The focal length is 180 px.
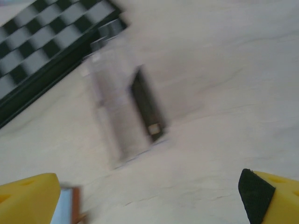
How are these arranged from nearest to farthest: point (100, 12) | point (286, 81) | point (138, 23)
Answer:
point (286, 81), point (100, 12), point (138, 23)

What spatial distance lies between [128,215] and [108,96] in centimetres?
20.9

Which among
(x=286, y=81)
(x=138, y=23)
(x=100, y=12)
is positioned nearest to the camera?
(x=286, y=81)

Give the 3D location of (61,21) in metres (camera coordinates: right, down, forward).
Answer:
(-0.176, -0.185, 0.371)

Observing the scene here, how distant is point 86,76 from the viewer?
37.2 cm

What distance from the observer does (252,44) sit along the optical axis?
0.34 m

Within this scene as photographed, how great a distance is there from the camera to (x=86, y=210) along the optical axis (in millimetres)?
299

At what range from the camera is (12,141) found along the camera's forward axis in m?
0.36

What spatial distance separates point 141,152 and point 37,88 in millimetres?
242

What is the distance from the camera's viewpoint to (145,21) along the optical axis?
387mm

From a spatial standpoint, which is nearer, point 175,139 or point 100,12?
point 175,139

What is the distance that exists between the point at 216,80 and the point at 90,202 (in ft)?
0.98

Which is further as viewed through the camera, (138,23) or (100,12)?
(138,23)

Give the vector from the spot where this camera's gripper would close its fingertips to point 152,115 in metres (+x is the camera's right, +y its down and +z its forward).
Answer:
(0.005, -0.032, 0.122)

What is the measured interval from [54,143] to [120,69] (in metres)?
0.19

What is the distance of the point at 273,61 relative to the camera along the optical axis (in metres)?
0.32

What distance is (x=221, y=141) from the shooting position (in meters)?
0.30

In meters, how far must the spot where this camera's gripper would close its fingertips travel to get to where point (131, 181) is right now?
0.22

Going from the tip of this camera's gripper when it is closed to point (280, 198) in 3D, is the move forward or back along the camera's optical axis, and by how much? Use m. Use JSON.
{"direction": "back", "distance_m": 0.027}

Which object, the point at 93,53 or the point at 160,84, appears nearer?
the point at 160,84

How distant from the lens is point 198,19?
1.208 feet

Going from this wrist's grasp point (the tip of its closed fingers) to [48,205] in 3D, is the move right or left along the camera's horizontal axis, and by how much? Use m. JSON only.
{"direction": "left", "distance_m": 0.047}

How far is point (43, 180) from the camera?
0.08 metres

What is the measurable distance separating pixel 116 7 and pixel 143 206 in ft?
1.21

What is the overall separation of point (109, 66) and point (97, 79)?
35mm

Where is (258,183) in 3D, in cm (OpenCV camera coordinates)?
(4.8, 3.0, 7.8)

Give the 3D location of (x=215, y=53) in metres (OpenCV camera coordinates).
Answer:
(0.127, -0.110, 0.341)
